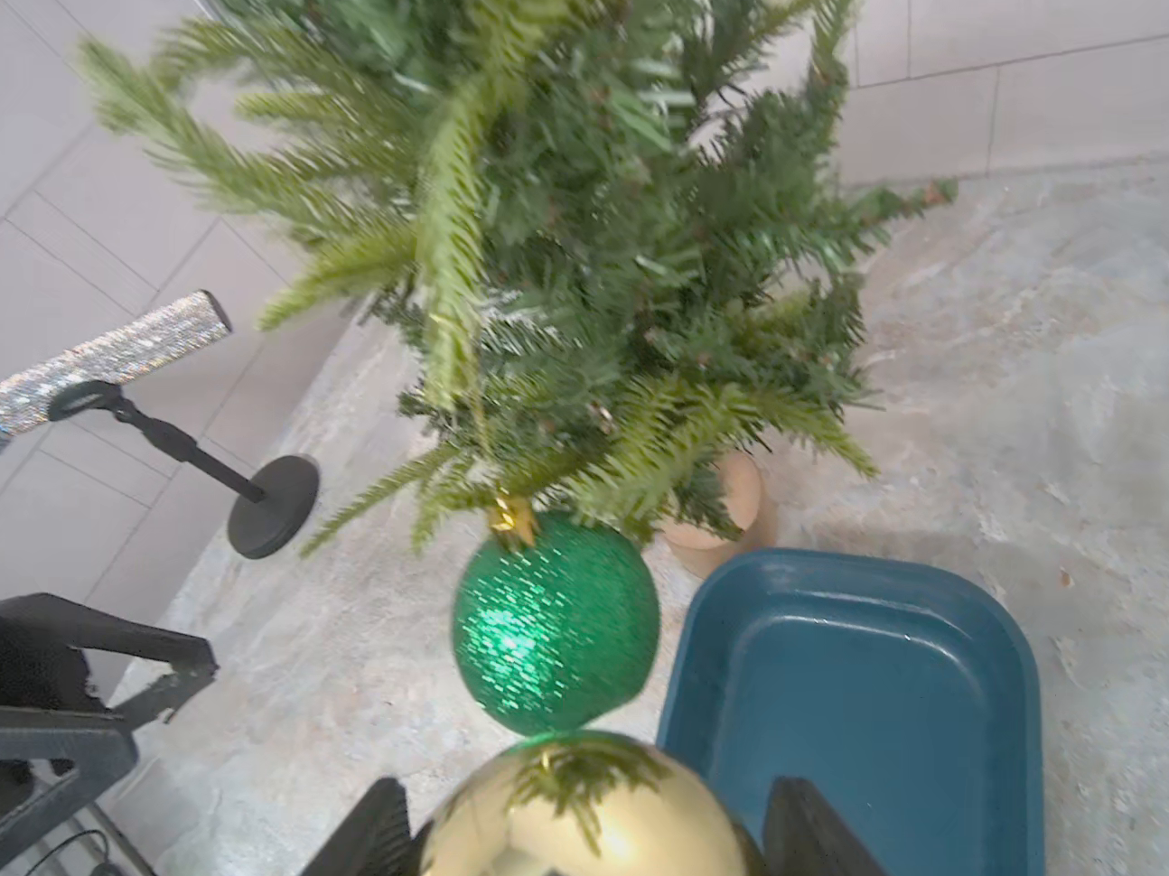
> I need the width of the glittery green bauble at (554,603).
2.1 inches.
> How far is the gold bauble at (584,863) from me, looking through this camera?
3.0 inches.
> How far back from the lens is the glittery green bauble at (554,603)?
5.8 inches.
